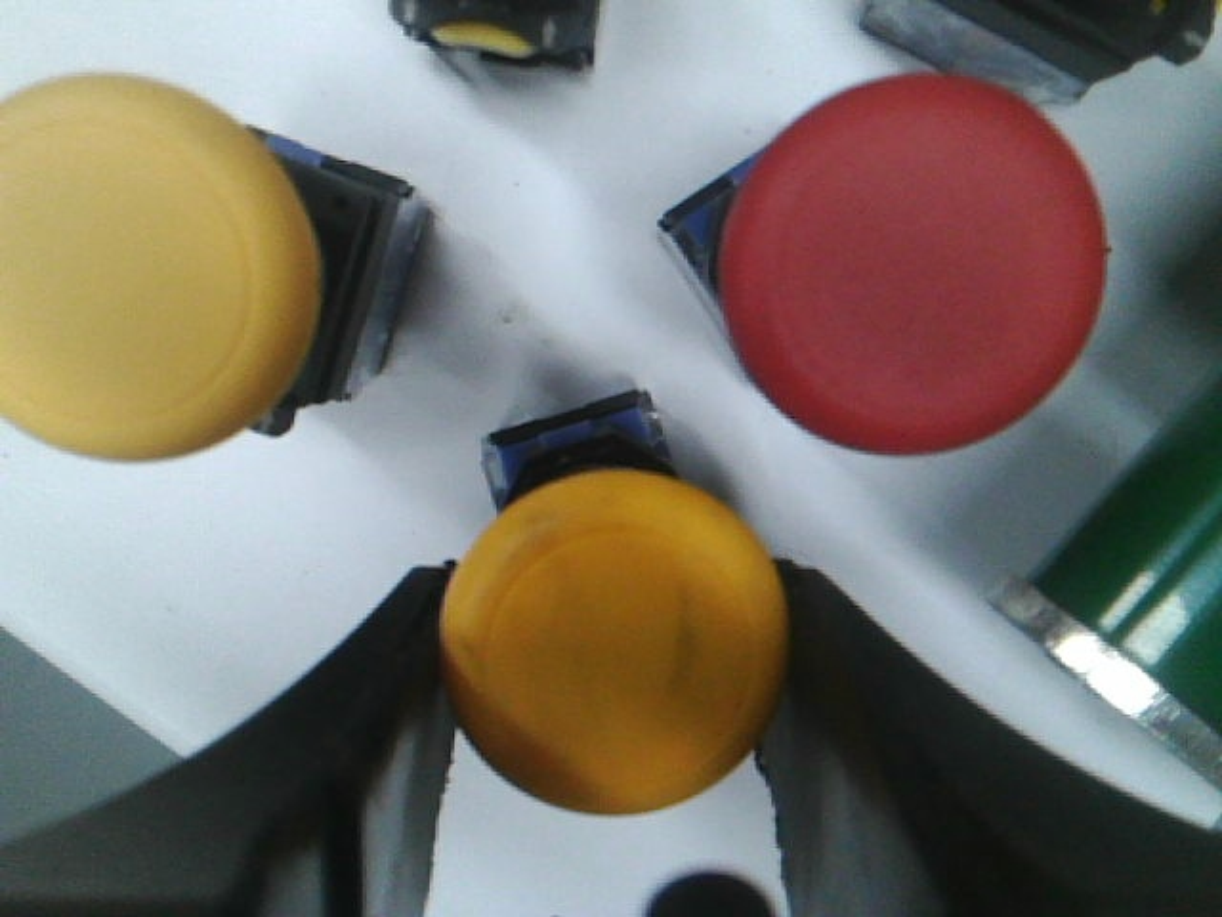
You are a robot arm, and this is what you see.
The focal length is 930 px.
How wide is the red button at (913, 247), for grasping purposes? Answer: roughly 3.7 cm
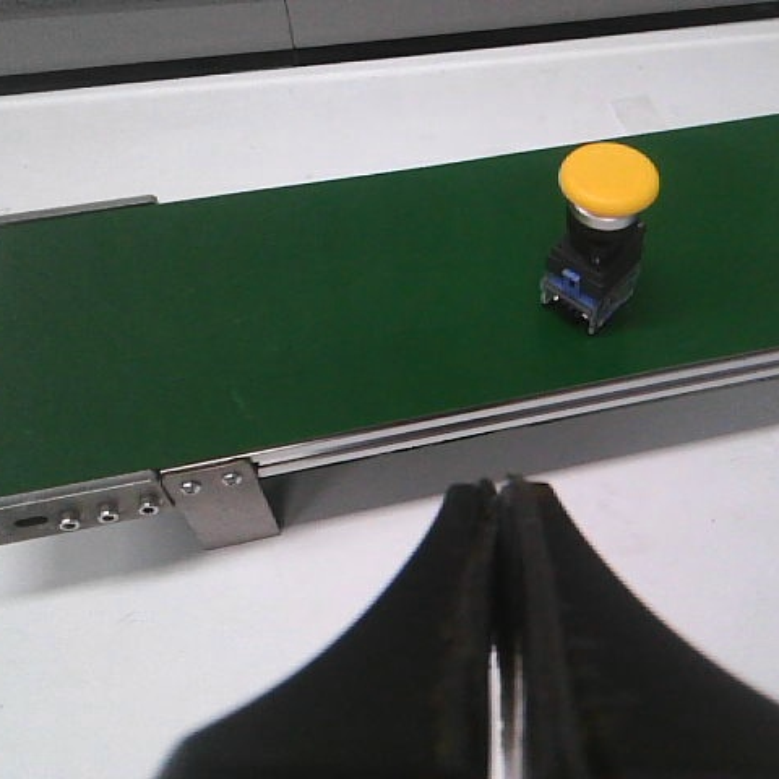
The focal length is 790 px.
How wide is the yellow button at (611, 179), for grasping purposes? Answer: roughly 3.6 cm
